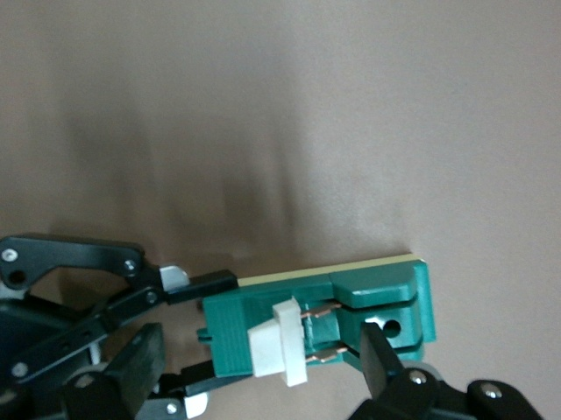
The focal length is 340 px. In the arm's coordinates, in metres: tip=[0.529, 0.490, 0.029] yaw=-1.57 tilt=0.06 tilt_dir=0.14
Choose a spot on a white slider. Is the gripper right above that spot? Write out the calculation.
White slider: at (276, 343)
Going straight down, the gripper lands at: (260, 334)
Gap right in the picture ≈ 0.008 m
Gap up in the picture ≈ -0.001 m
Picture right, in the arm's axes = (cos(yaw), sin(yaw)) = (cos(-1.57), sin(-1.57)) = (0.001, -1.000)
Picture up, in the arm's axes = (-sin(yaw), cos(yaw)) = (1.000, 0.001)
Move = gap right × picture right + gap up × picture up = 0.008 × (0.001, -1.000) + (-0.001) × (1.000, 0.001) = (-0.001, -0.008) m
Target = tip + move = (0.529, 0.490) + (-0.001, -0.008) = (0.528, 0.482) m
Distance to move = √((-0.001)² + (-0.008)²) = 0.008 m
Lined up (within 0.02 m)? 0.008 < 0.02, so yes
